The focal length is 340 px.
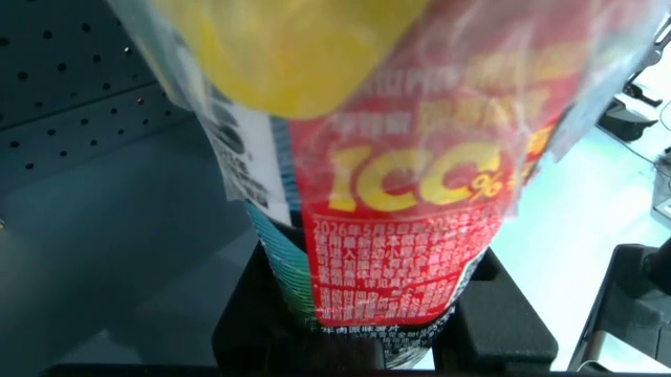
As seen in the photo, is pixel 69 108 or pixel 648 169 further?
pixel 648 169

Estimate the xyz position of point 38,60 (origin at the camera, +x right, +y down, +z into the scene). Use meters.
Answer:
(-0.212, -0.095, 0.243)

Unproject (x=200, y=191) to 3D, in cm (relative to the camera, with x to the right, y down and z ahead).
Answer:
(-12.1, -0.2, 31.0)

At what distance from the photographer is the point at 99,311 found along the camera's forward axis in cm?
22.6

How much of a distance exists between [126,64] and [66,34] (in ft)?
0.152

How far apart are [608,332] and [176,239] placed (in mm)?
460

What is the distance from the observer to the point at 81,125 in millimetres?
285

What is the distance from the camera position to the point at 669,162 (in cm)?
136.4

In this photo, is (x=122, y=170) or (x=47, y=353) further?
(x=122, y=170)

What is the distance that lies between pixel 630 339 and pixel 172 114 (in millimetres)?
543

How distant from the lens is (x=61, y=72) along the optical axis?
258 millimetres

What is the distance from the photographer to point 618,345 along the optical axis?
0.365m

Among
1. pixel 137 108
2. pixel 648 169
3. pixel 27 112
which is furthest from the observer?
pixel 648 169

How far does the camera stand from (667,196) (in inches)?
49.44

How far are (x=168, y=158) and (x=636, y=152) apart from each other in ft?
5.694

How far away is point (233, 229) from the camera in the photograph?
29.4cm

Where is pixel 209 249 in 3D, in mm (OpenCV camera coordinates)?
(-101, 46, 276)

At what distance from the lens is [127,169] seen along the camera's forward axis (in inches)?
11.97

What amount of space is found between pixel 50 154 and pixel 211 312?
0.619 feet

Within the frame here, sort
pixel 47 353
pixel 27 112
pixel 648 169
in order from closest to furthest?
pixel 47 353
pixel 27 112
pixel 648 169

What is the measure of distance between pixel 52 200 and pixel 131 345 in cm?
14.0

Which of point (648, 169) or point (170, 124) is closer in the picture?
point (170, 124)

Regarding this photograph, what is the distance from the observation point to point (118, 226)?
0.882 ft
